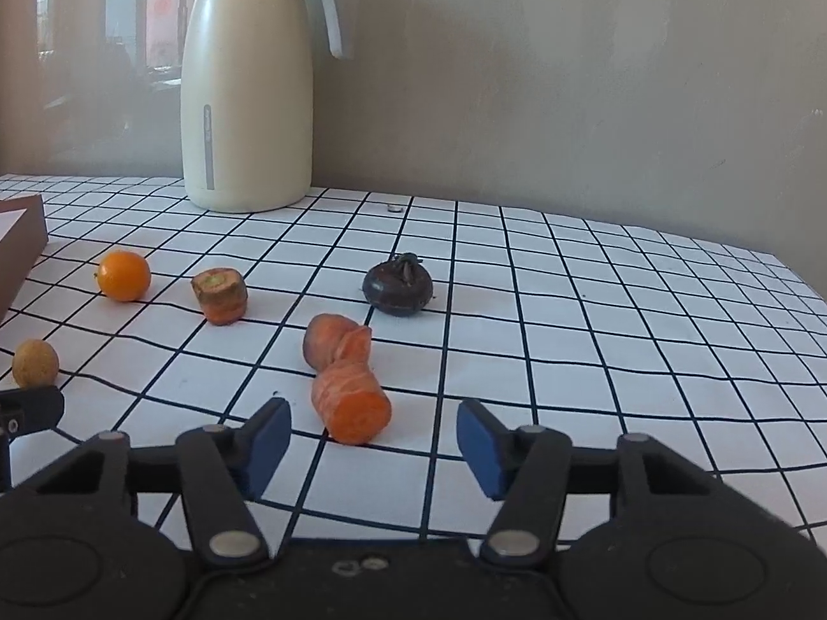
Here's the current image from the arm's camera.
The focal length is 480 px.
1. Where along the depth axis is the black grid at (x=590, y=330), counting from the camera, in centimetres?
Looks like 29.1 centimetres.
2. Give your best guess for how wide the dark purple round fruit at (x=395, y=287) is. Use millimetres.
Something like 40 millimetres.
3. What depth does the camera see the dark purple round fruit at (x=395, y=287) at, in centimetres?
Looks like 28.5 centimetres.
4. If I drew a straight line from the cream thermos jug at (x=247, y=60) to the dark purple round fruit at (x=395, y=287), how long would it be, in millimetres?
I get 257 millimetres.
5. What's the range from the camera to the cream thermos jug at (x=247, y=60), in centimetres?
About 37.6 centimetres.
